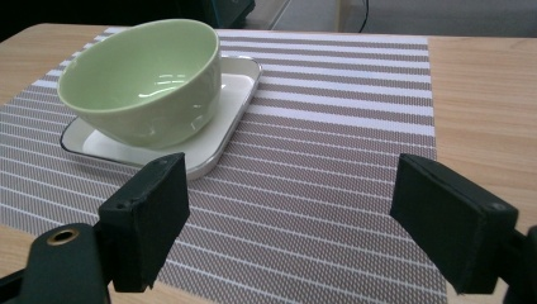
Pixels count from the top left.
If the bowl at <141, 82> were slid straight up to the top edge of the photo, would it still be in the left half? yes
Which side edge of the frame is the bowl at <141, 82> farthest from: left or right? right
